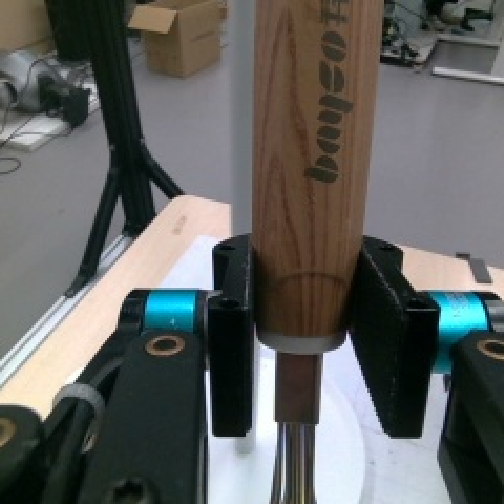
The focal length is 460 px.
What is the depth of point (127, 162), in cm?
139.9
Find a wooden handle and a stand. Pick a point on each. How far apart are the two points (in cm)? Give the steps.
Wooden handle: at (318, 36), depth ≈ 8.0 cm
Stand: at (135, 171), depth ≈ 143.2 cm
Gap across the image ≈ 45.3 cm
Depth gap = 143.2 − 8.0 = 135.2 cm
Distance = √(gap across the image² + depth gap²) = √(45.3² + 135.2²) = 142.6 cm
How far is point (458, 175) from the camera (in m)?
1.89
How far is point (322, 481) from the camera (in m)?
0.37
